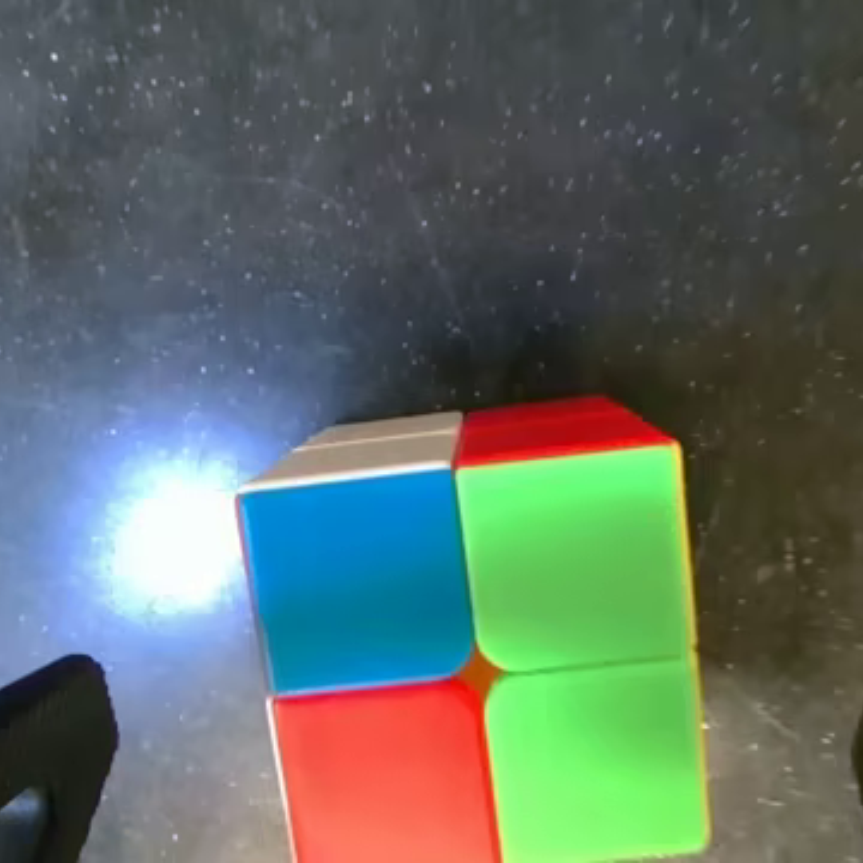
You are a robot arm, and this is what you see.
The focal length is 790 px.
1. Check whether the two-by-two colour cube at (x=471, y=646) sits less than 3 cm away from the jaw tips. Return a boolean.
true
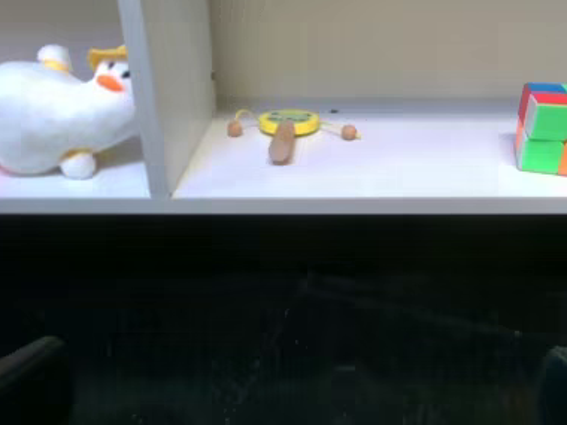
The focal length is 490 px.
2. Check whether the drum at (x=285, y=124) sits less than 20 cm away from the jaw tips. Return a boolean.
false
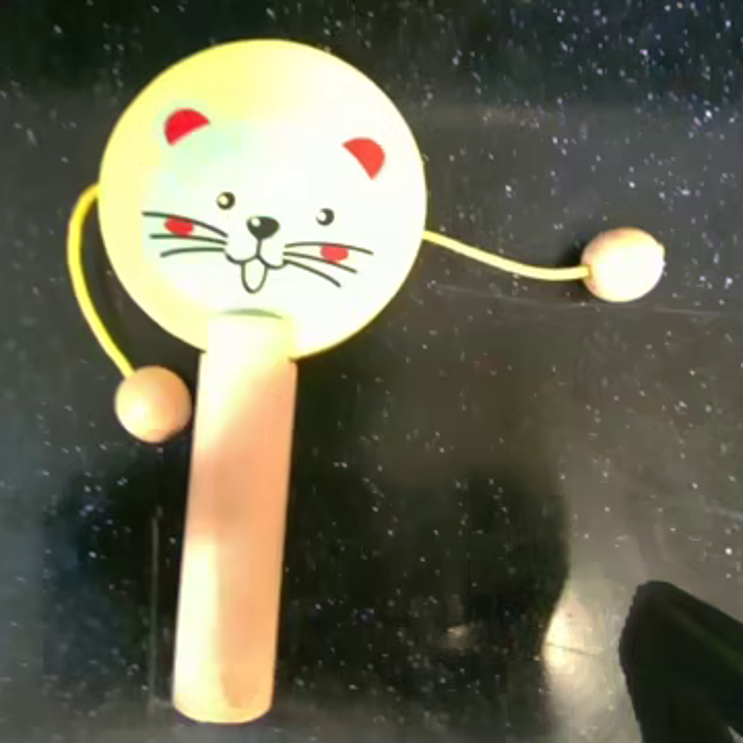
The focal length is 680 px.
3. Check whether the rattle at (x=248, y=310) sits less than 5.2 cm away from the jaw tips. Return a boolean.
true
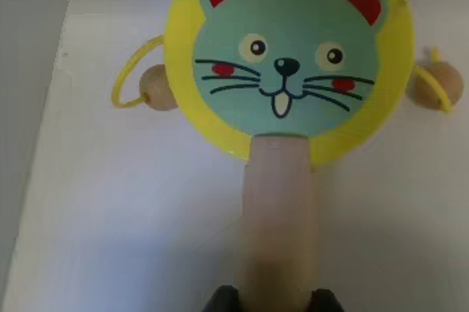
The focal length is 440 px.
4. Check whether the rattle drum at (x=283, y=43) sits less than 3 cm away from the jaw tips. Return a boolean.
false
